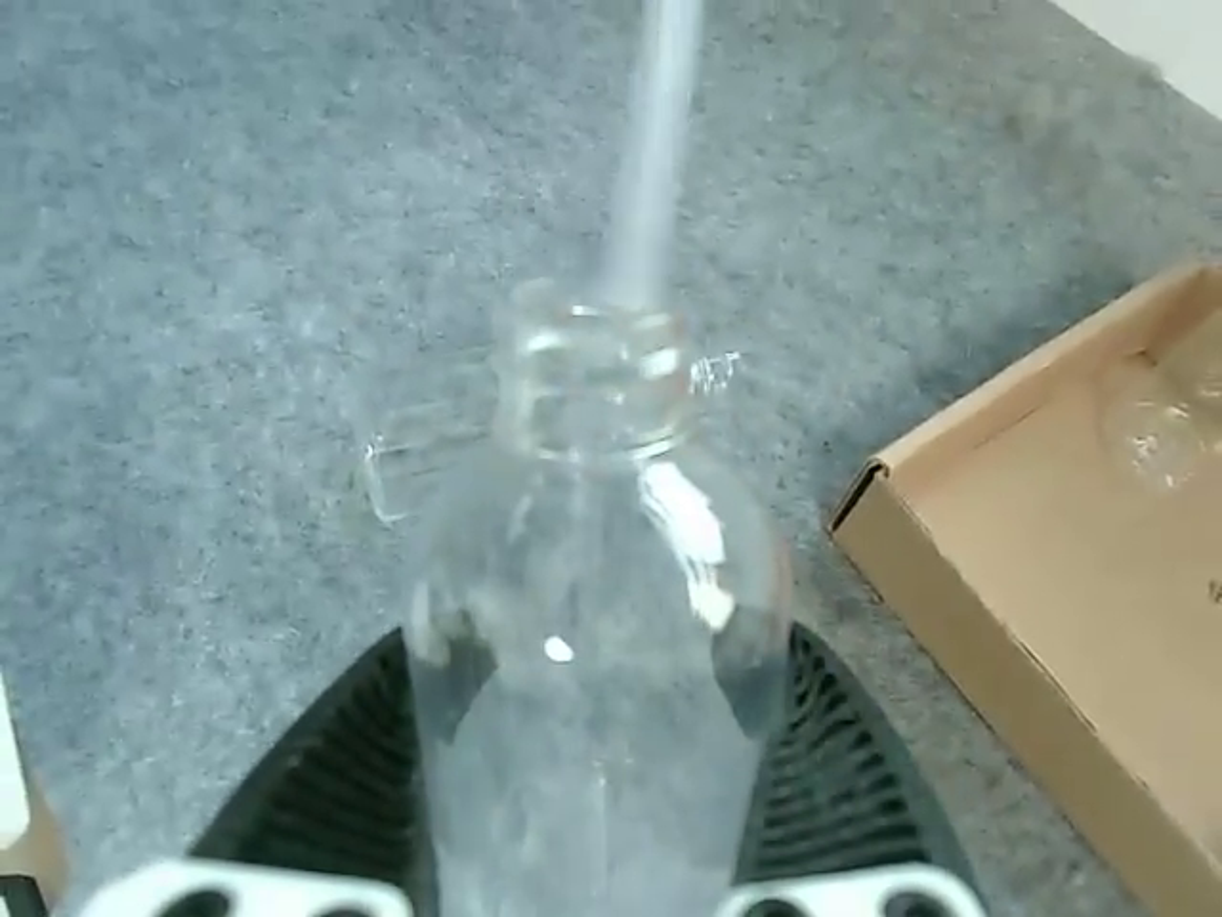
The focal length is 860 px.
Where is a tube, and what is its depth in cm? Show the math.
Location: (652, 136)
Edges: (624, 148), (685, 157)
Size in the image = √((685 − 624)² + (157 − 148)²) = 62 px
True size ≈ 2.3 cm
Depth = focal length × true size ÷ size in the image = 860 × 2.3 ÷ 62 = 31.9 cm
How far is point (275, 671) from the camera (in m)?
0.216
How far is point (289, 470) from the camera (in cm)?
24.4
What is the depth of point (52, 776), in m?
0.197
